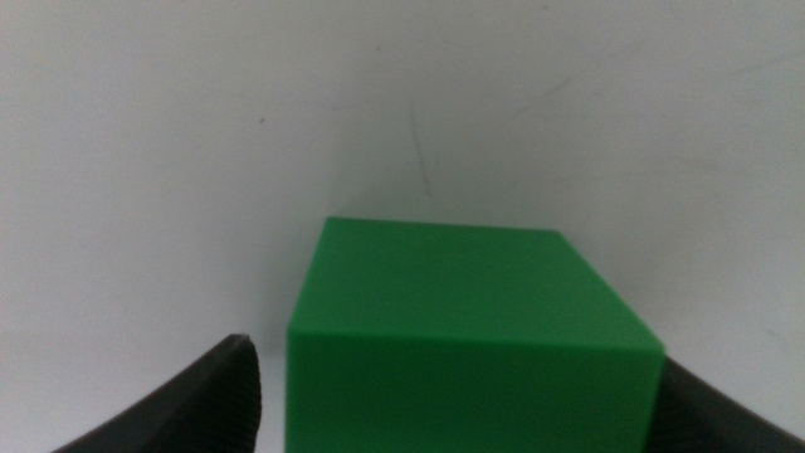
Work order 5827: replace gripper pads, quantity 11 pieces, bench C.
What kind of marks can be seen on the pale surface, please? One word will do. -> Scratches
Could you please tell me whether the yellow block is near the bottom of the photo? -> It's near the bottom, but it's green.
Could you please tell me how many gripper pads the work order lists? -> 11 pieces
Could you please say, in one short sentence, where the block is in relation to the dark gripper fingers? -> The block is between the two dark gripper fingers.
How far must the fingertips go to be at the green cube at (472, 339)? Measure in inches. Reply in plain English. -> The green cube at (472, 339) is 1.5 inches away.
